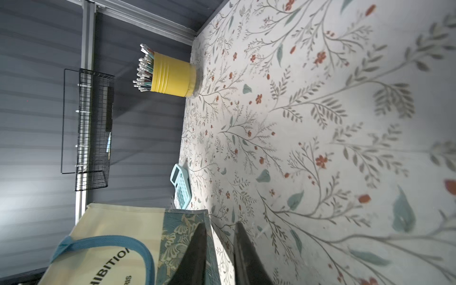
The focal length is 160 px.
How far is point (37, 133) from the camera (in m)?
0.561
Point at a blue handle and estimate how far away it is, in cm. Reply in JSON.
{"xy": [68, 245], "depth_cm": 21.5}
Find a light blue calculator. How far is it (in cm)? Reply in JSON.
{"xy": [179, 174], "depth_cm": 62.3}
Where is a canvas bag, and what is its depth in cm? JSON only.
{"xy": [94, 258], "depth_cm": 20.9}
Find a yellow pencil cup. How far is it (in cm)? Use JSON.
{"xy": [174, 73], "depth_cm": 49.3}
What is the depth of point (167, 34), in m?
0.667
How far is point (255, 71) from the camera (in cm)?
29.4
